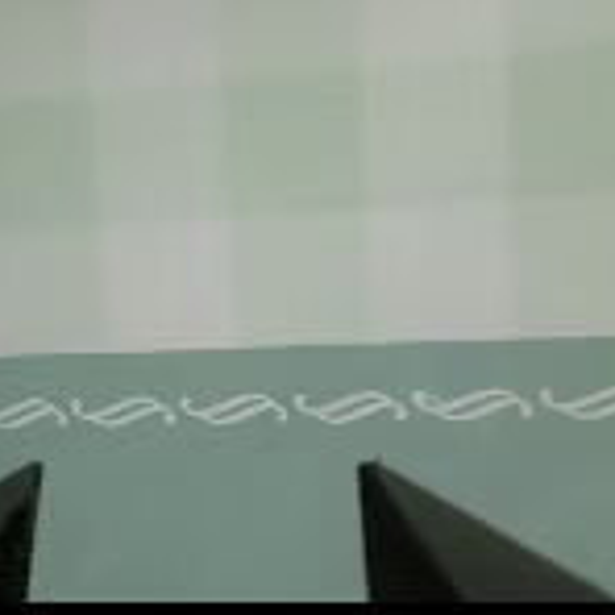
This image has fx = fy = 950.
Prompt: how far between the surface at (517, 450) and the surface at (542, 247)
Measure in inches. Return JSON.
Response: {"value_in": 2.4}

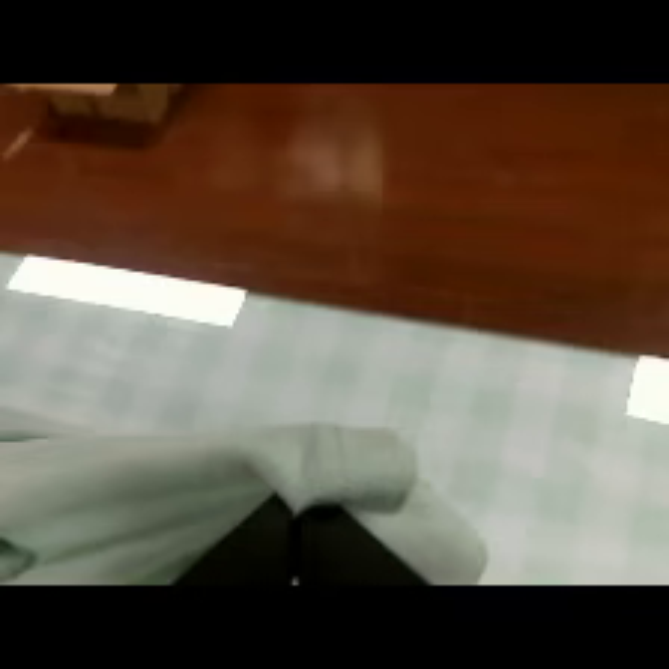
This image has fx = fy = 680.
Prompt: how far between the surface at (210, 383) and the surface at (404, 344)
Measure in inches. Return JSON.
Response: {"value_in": 8.2}

